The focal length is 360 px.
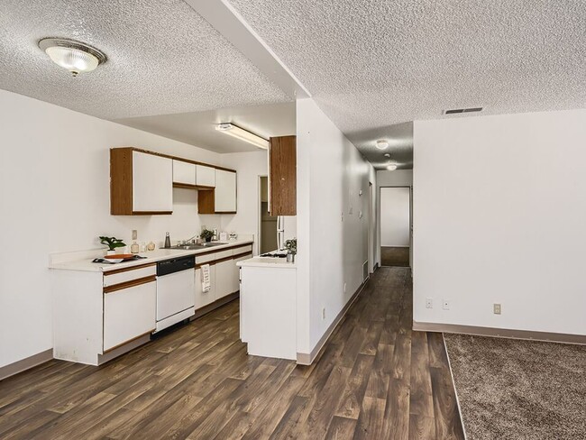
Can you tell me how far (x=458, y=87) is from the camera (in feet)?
9.92

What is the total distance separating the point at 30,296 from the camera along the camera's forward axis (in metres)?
3.28

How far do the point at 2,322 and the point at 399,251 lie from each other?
10787mm

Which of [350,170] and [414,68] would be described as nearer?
[414,68]

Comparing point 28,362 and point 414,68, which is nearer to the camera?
point 414,68

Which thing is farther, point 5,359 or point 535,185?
point 535,185

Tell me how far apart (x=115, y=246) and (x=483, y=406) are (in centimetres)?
372

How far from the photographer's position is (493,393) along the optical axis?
8.86 feet

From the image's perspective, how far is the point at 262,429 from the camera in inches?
90.0

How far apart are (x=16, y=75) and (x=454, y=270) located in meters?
4.49

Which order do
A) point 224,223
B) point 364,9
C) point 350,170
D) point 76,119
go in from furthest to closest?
point 224,223 → point 350,170 → point 76,119 → point 364,9

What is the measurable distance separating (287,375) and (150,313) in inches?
65.0

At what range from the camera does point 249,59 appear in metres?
2.40

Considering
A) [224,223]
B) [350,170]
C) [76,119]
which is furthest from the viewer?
[224,223]

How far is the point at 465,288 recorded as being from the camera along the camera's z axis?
4.06 metres

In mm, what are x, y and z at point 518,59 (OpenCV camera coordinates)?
(1543, -1093, 2459)

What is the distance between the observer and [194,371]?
313 cm

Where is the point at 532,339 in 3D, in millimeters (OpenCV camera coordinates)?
(2562, 1279, 3854)

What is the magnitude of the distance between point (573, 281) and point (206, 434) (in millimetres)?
3871

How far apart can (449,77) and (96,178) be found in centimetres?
361

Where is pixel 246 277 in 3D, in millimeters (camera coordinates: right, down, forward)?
(-459, 567, 3562)

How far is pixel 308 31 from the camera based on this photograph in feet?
6.67

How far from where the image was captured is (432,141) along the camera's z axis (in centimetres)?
416
